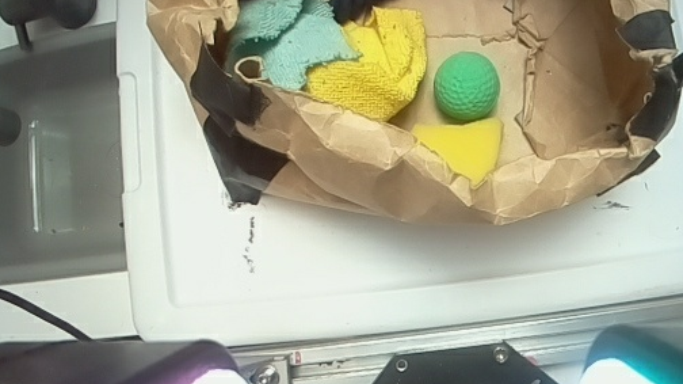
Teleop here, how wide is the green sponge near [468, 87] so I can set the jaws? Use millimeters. 39 mm
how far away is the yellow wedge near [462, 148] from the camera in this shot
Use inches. 10.2 in
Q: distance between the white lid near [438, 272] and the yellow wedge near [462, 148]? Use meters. 0.077 m
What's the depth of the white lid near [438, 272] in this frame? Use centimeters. 27.8 cm
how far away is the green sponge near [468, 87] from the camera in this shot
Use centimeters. 26.0 cm
